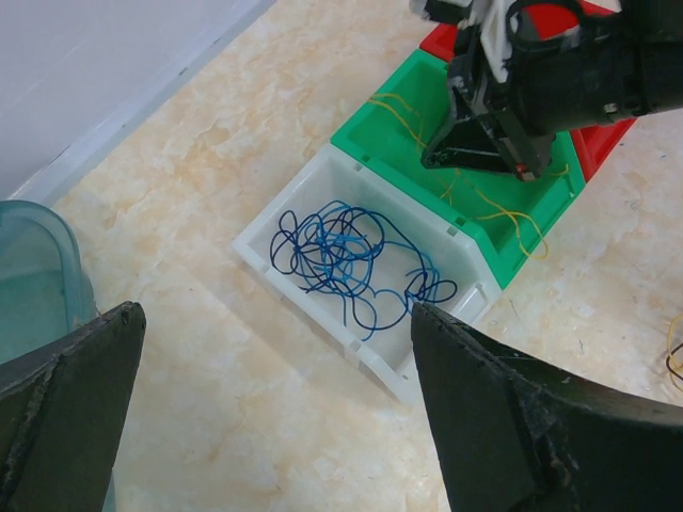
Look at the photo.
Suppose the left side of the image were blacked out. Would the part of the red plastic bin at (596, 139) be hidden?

No.

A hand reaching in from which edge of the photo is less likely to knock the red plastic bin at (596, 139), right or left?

Left.

